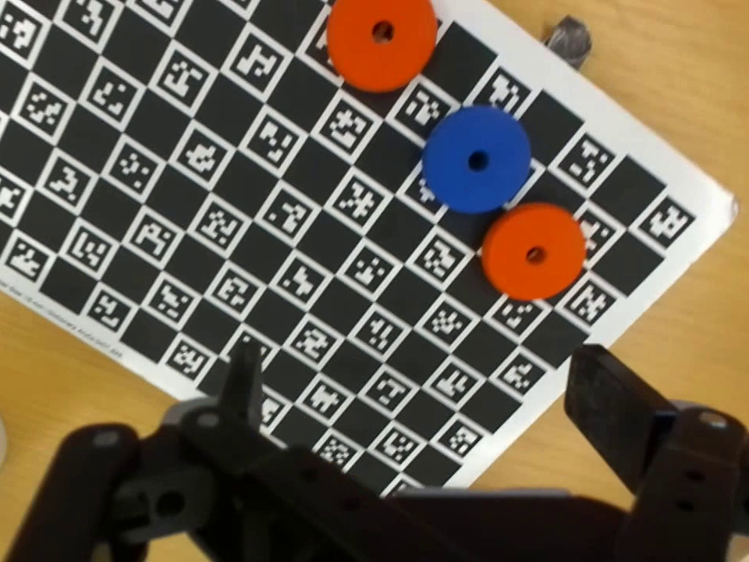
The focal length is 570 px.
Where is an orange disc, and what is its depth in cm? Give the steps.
Position in the image: (362, 50)
Endpoints: (327, 46), (434, 46)
Span in pixels = 434 - 327 = 107 px
True span: about 3.6 cm
Distance = focal length * true span / span in pixels = 570 * 3.6 / 107 = 19.2 cm
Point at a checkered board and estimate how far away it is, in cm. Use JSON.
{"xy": [197, 232], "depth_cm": 23.2}
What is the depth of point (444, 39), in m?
0.200
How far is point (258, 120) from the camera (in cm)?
21.5
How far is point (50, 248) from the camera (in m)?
0.239
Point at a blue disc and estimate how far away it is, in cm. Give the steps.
Position in the image: (455, 160)
Endpoints: (436, 200), (517, 119)
Span in pixels = sqrt((517 - 436)^2 + (200 - 119)^2) = 115 px
True span: about 3.9 cm
Distance = focal length * true span / span in pixels = 570 * 3.9 / 115 = 19.3 cm
